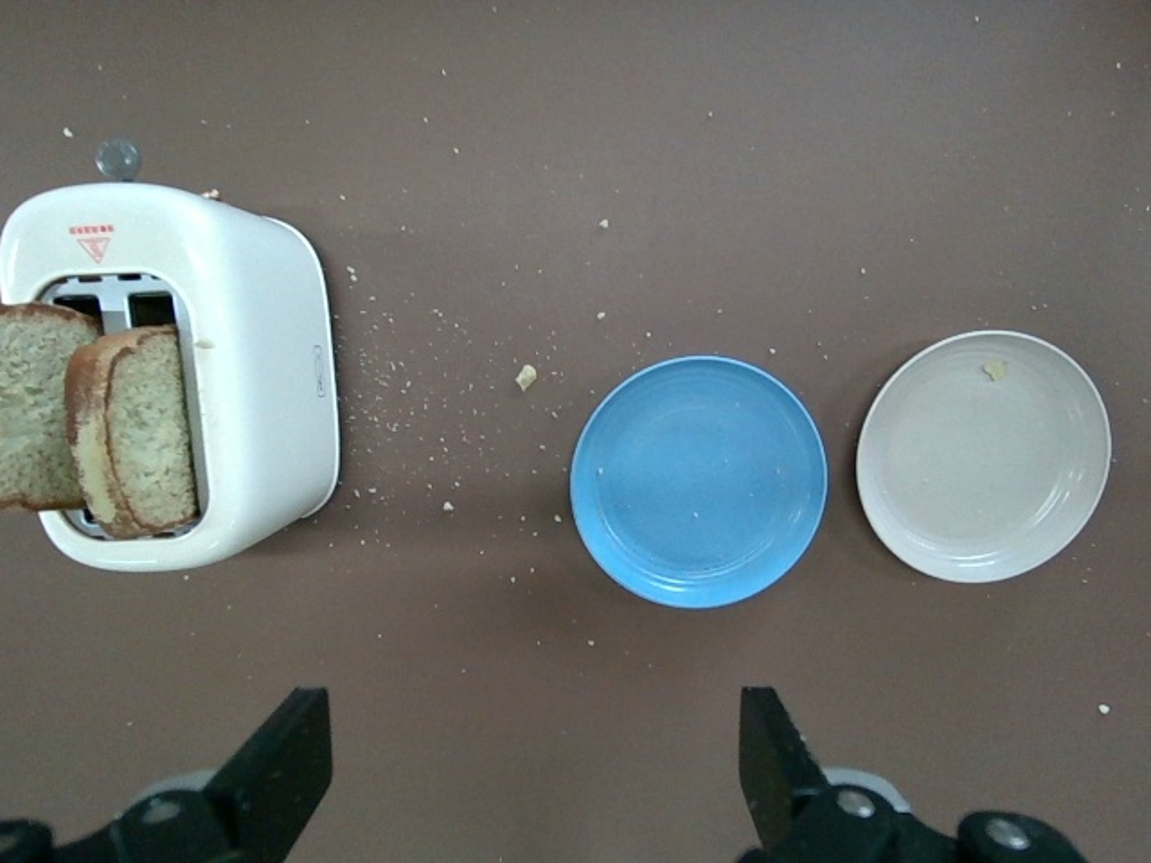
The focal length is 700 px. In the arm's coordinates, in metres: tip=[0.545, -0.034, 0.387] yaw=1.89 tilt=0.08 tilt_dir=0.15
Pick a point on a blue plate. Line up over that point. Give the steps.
Blue plate: at (702, 462)
Going straight down, the gripper lands at: (575, 435)
Offset right in the image ≈ 0.101 m
Offset up in the image ≈ -0.024 m
Image right, in the arm's axes = (cos(yaw), sin(yaw)) = (cos(1.89), sin(1.89)) = (-0.314, 0.949)
Image up, in the arm's axes = (-sin(yaw), cos(yaw)) = (-0.949, -0.314)
Move = offset right × image right + offset up × image up = 0.101 × (-0.314, 0.949) + (-0.024) × (-0.949, -0.314) = (-0.009, 0.103) m
Target = tip + move = (0.545, -0.034) + (-0.009, 0.103) = (0.536, 0.069) m
Distance to move = √((-0.009)² + 0.103²) = 0.103 m
Lined up before moving (within 0.02 m)? 0.103 ≥ 0.02, so no
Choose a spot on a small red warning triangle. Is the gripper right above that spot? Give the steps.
Small red warning triangle: at (94, 243)
Going straight down, the gripper lands at: (575, 435)
Offset right in the image ≈ -0.255 m
Offset up in the image ≈ 0.138 m
Image right, in the arm's axes = (cos(yaw), sin(yaw)) = (cos(1.89), sin(1.89)) = (-0.314, 0.949)
Image up, in the arm's axes = (-sin(yaw), cos(yaw)) = (-0.949, -0.314)
Move = offset right × image right + offset up × image up = -0.255 × (-0.314, 0.949) + 0.138 × (-0.949, -0.314) = (-0.051, -0.285) m
Target = tip + move = (0.545, -0.034) + (-0.051, -0.285) = (0.494, -0.319) m
Distance to move = √((-0.051)² + (-0.285)²) = 0.290 m
Lined up (within 0.02 m)? 0.290 ≥ 0.02, so no
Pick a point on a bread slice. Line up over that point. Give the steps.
Bread slice: at (42, 333)
Going straight down, the gripper lands at: (575, 435)
Offset right in the image ≈ -0.269 m
Offset up in the image ≈ 0.090 m
Image right, in the arm's axes = (cos(yaw), sin(yaw)) = (cos(1.89), sin(1.89)) = (-0.314, 0.949)
Image up, in the arm's axes = (-sin(yaw), cos(yaw)) = (-0.949, -0.314)
Move = offset right × image right + offset up × image up = -0.269 × (-0.314, 0.949) + 0.090 × (-0.949, -0.314) = (-0.001, -0.284) m
Target = tip + move = (0.545, -0.034) + (-0.001, -0.284) = (0.544, -0.318) m
Distance to move = √((-0.001)² + (-0.284)²) = 0.284 m
Lined up before moving (within 0.02 m)? 0.284 ≥ 0.02, so no
